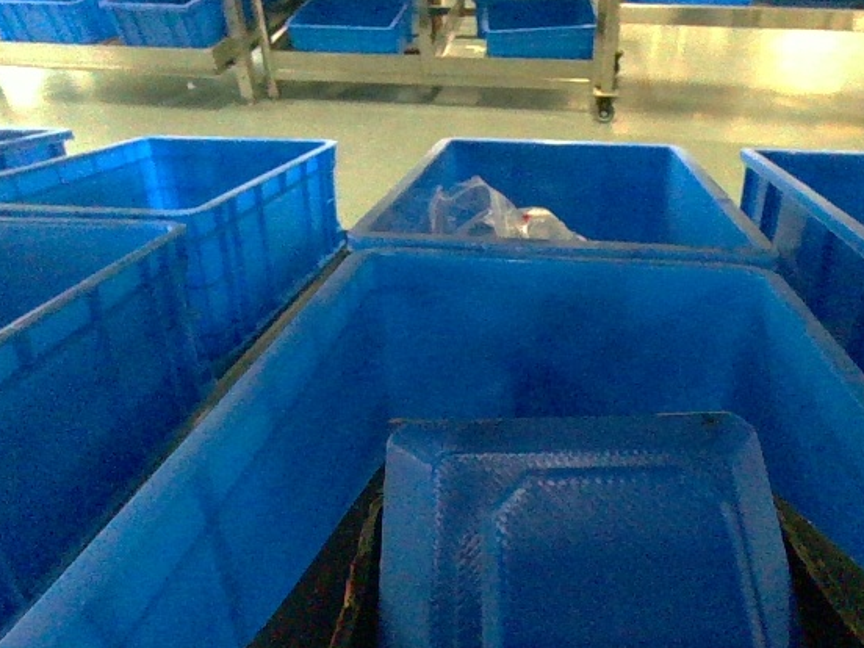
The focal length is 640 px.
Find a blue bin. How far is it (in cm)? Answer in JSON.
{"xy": [647, 198], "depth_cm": 90.5}
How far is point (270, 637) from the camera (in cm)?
6.4
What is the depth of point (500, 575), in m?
0.064
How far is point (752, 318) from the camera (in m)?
0.458
